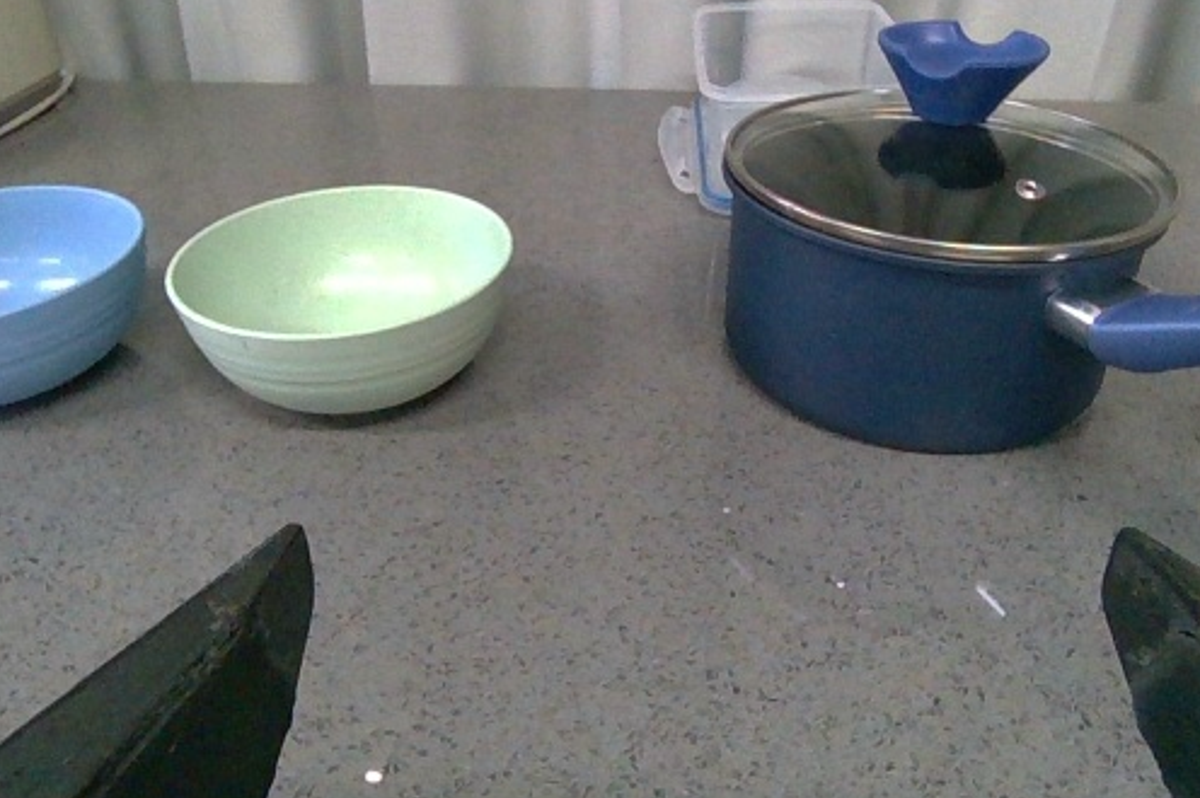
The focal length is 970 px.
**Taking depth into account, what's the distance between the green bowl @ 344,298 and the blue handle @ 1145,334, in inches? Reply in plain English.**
In the real scene, the green bowl @ 344,298 and the blue handle @ 1145,334 are separated by 12.6 inches, point to point.

